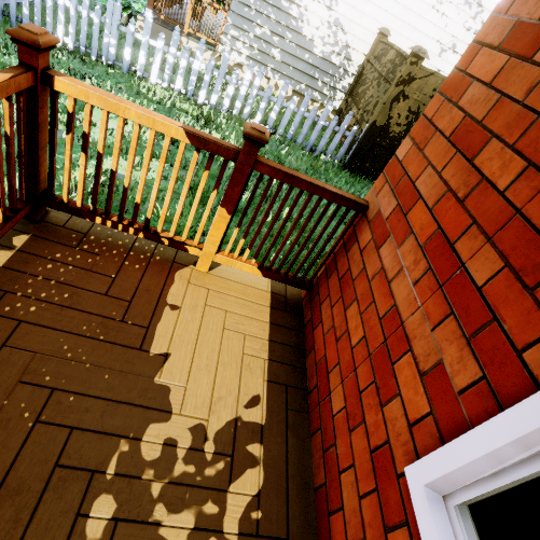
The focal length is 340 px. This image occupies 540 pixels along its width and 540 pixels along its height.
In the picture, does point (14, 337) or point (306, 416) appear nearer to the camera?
point (14, 337)

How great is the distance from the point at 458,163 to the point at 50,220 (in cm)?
237

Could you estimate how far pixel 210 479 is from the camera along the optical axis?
161 cm

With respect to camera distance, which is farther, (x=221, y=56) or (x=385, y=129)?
(x=221, y=56)

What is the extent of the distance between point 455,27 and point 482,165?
941 centimetres

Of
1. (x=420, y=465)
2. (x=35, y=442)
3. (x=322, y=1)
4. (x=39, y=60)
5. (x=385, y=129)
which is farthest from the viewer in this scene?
(x=322, y=1)

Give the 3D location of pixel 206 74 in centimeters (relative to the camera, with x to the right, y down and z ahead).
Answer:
(-118, -363, 623)

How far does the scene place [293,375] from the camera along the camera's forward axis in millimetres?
2166

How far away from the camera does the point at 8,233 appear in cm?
206

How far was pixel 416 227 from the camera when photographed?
5.17 feet

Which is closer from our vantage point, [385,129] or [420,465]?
[420,465]

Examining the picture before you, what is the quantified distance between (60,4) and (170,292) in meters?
6.34

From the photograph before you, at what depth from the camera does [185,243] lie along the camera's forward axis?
2328 mm

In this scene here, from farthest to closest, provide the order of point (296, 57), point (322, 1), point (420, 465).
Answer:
1. point (296, 57)
2. point (322, 1)
3. point (420, 465)

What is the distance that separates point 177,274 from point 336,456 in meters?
1.44

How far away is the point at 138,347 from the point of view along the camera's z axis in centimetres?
190

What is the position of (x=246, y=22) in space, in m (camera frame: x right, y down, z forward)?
(-0.57, -6.04, 8.05)

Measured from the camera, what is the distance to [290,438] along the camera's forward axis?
1886mm

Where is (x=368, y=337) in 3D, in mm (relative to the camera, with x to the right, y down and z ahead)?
(481, 327, 1691)

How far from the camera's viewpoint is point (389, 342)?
60.0 inches

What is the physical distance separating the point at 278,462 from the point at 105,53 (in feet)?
23.4

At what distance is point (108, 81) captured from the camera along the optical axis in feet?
18.0

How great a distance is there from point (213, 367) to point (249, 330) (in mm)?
367
